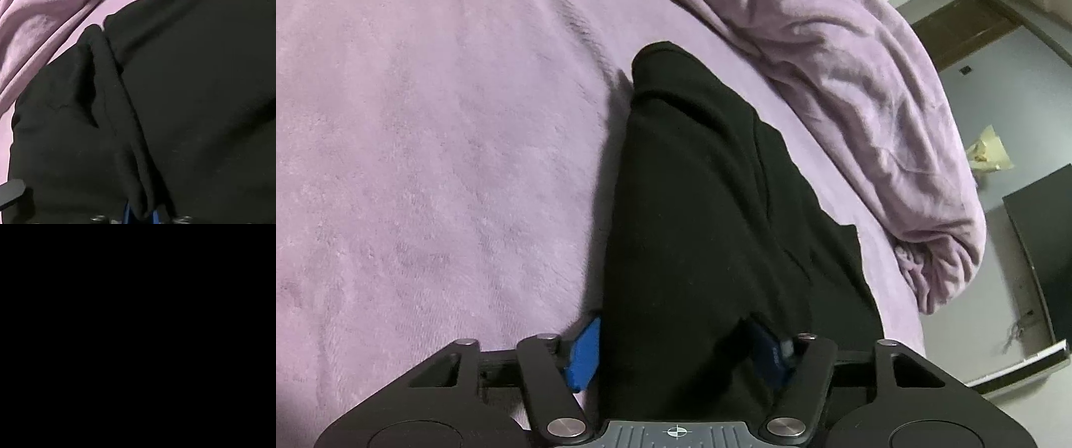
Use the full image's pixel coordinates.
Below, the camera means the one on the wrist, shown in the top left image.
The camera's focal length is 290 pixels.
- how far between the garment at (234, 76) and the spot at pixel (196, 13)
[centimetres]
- 6.9 cm
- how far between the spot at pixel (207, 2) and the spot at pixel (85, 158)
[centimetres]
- 13.1 cm
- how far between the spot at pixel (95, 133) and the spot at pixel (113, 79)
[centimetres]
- 4.5 cm
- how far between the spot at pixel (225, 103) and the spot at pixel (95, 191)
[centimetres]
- 8.9 cm
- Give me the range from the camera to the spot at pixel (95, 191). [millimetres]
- 166 mm
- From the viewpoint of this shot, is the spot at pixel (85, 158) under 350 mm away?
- Yes
